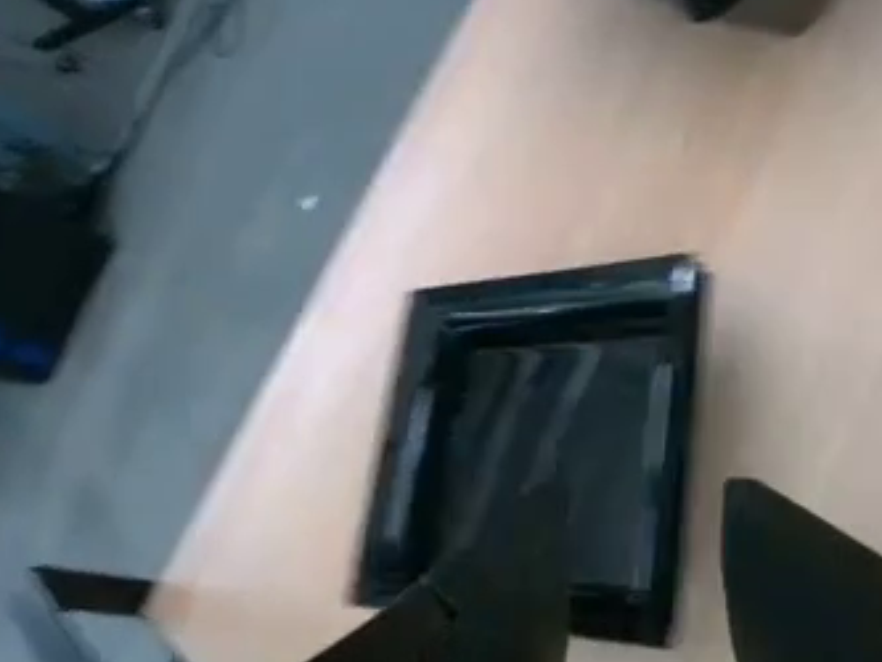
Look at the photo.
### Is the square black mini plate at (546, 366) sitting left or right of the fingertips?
My answer: left.

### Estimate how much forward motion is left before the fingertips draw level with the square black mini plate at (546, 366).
2.0 in forward.

